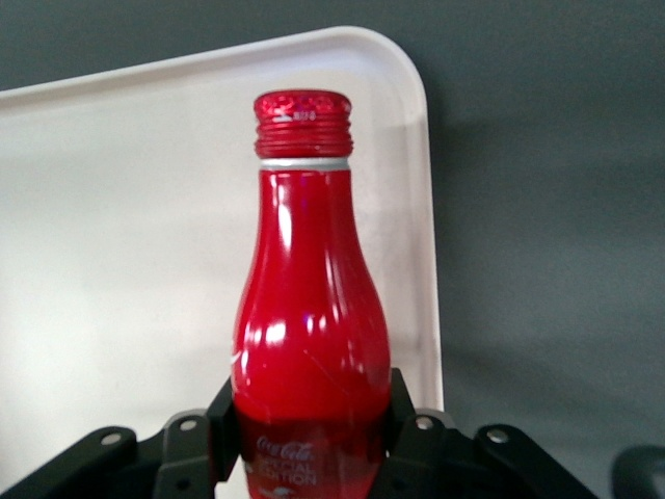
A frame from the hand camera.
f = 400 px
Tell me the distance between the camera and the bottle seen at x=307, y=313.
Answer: Its depth is about 11 cm.
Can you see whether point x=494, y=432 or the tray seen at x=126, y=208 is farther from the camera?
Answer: I think the tray seen at x=126, y=208.
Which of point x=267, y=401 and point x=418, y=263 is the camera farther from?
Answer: It would be point x=418, y=263.
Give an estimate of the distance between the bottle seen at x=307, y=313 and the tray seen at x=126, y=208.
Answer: I'd say 15 cm.
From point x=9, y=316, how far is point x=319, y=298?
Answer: Estimated: 23 cm.
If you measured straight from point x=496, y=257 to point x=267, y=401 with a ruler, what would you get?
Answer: ~12 cm
